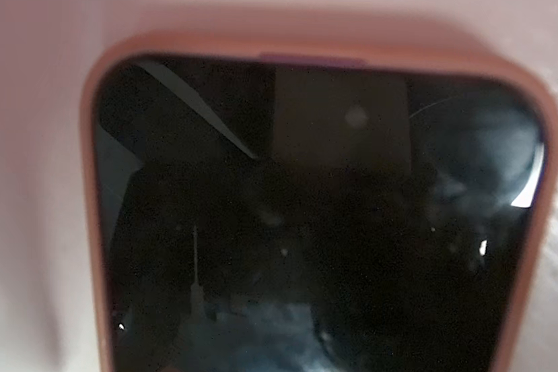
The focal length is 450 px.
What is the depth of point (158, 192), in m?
0.08
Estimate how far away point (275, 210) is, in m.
0.08
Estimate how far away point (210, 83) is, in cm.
7.3
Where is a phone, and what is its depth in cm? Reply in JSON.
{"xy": [320, 193], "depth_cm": 7.6}
